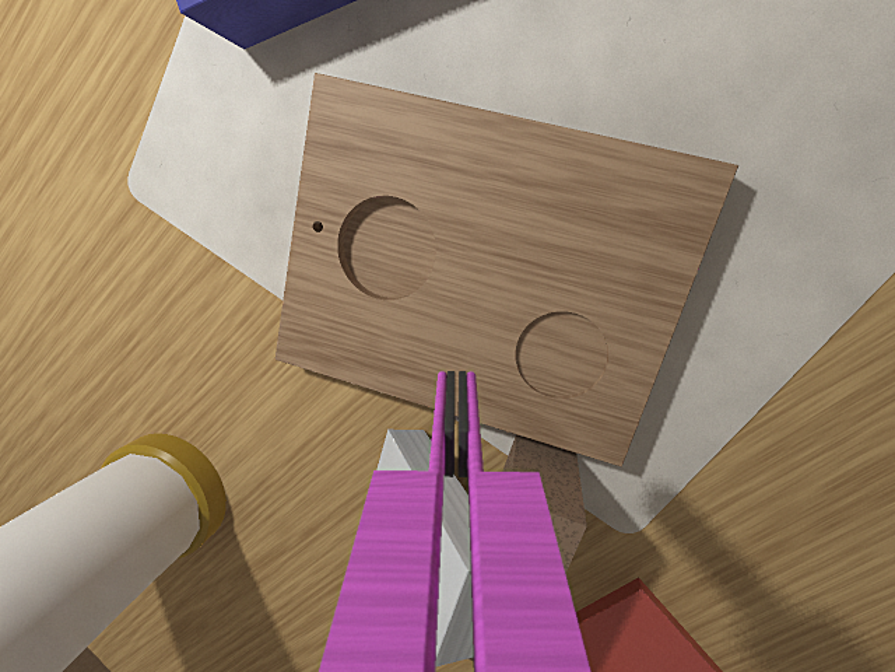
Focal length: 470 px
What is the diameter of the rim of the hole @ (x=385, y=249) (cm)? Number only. 5.5
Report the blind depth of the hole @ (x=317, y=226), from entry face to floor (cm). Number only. 0.8
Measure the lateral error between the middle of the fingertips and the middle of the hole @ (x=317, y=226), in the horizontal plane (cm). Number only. 10.8
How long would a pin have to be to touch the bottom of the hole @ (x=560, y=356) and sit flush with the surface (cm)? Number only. 0.4
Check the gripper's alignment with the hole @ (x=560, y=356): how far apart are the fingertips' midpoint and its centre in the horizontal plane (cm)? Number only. 4.0
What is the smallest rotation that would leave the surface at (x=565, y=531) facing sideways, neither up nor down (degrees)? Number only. 90
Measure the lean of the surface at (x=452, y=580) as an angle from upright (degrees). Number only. 37
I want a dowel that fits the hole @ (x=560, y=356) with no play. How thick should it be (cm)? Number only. 4.7
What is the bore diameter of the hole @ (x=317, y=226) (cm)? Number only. 0.6
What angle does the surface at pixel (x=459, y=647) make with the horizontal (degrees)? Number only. 37
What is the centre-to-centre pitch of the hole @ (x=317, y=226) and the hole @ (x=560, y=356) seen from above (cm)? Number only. 14.7
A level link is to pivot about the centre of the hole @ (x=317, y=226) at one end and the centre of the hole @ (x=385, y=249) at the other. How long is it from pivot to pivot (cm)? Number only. 4.0
